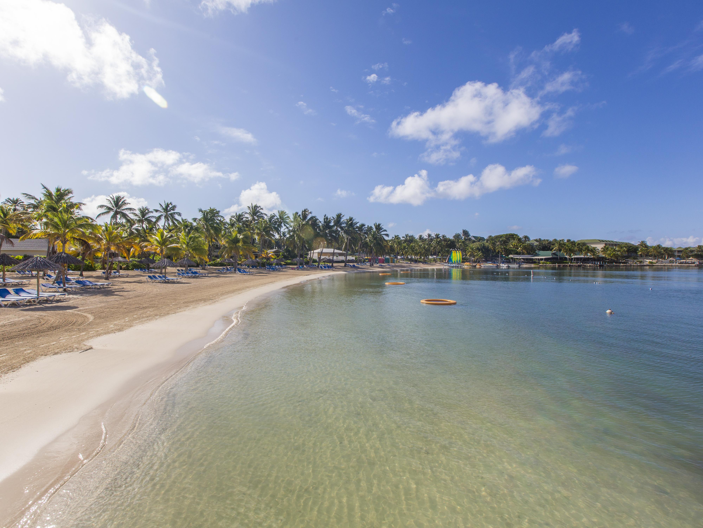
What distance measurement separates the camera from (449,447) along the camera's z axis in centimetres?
581

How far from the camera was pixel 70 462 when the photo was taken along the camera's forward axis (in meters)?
4.84

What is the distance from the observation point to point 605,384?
9.20 m

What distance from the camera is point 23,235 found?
1763 inches

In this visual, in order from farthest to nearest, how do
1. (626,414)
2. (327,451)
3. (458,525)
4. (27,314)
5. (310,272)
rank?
(310,272), (27,314), (626,414), (327,451), (458,525)

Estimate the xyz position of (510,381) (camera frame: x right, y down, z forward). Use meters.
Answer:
(4.45, 3.31, 9.15)

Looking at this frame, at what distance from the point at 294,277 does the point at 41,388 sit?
38830 mm

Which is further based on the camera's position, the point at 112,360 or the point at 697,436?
the point at 112,360

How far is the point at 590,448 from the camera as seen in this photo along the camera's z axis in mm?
6009

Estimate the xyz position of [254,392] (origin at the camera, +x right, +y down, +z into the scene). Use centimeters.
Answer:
(-243, 318, 785)

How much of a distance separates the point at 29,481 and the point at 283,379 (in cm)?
513

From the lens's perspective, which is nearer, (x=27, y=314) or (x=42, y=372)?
(x=42, y=372)

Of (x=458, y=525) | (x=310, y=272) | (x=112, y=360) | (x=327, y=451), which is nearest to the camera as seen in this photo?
(x=458, y=525)

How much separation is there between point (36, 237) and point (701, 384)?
40.3 metres

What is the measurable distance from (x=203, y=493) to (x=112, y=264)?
148ft

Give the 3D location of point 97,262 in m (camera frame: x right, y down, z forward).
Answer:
(-36.74, -0.14, 44.92)

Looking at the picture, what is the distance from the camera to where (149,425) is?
614 centimetres

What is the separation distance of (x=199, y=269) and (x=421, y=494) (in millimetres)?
49104

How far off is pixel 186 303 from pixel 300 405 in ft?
49.5

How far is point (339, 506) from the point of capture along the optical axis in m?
4.41

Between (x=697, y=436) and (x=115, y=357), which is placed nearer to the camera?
(x=697, y=436)

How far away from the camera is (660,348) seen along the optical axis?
43.1ft

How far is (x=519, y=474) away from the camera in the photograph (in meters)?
5.18
